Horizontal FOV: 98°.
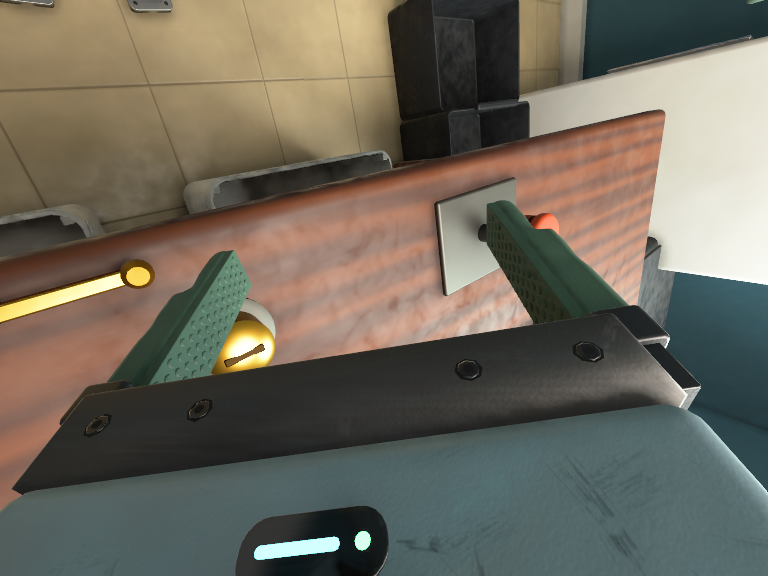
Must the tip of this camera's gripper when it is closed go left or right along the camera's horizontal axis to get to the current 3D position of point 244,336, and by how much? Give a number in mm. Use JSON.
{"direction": "left", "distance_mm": 88}

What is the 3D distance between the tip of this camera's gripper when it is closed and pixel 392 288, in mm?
211

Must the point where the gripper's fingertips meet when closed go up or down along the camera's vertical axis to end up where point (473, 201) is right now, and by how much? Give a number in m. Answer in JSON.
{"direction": "up", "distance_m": 0.083}

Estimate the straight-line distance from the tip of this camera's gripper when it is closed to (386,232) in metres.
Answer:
0.191

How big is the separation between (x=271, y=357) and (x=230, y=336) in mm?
38

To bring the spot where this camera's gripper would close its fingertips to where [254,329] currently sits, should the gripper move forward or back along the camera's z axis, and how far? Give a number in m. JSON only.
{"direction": "forward", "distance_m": 0.090}

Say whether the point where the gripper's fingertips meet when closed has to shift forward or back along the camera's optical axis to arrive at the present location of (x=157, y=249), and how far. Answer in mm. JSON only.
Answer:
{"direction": "forward", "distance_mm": 74}

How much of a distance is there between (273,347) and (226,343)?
0.117 feet

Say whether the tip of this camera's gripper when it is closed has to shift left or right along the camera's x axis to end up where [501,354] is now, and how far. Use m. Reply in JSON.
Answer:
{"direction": "right", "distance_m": 0.031}

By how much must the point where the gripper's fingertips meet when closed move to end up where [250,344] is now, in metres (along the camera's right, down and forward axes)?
(-0.085, 0.059, 0.088)

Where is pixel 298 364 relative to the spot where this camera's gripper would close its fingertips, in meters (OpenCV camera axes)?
(-0.007, 0.034, -0.083)

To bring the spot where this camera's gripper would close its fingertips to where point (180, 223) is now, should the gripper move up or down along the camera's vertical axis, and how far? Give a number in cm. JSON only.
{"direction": "up", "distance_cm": 2.6}

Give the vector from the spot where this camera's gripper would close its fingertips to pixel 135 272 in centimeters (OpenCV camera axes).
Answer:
(-14.4, 0.9, 5.7)

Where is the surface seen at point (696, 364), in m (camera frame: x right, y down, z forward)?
(1.797, 0.440, 1.932)

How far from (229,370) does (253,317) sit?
42mm

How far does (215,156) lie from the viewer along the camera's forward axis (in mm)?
970

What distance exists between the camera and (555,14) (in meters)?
1.772

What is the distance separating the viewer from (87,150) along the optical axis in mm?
805

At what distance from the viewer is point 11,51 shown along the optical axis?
0.703 metres

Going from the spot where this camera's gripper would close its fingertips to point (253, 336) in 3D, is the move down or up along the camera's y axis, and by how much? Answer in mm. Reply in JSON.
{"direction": "down", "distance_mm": 53}
